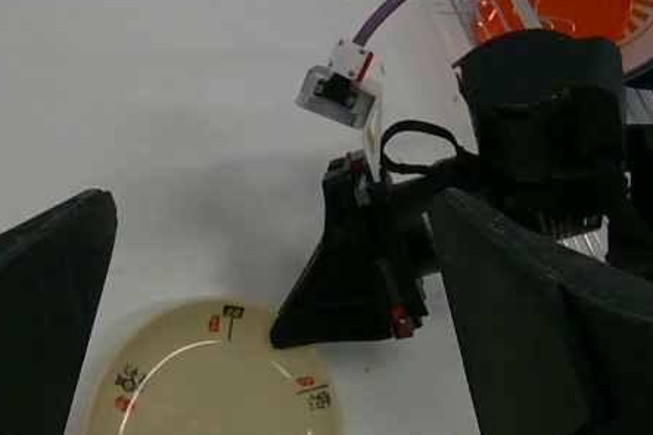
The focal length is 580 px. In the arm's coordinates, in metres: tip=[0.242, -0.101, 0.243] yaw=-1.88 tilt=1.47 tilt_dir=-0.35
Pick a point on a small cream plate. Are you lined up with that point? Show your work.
Small cream plate: at (198, 398)
Going straight down, the gripper lands at: (141, 366)
Offset right in the picture ≈ 0.036 m
Offset up in the picture ≈ -0.015 m
Picture right, in the arm's axes = (cos(yaw), sin(yaw)) = (cos(-1.88), sin(-1.88)) = (-0.304, -0.953)
Picture up, in the arm's axes = (-sin(yaw), cos(yaw)) = (0.953, -0.304)
Move = offset right × picture right + offset up × picture up = 0.036 × (-0.304, -0.953) + (-0.015) × (0.953, -0.304) = (-0.025, -0.030) m
Target = tip + move = (0.242, -0.101) + (-0.025, -0.030) = (0.217, -0.131) m
Length of the move = √((-0.025)² + (-0.030)²) = 0.039 m
Lined up (within 0.02 m)? 0.039 ≥ 0.02, so no
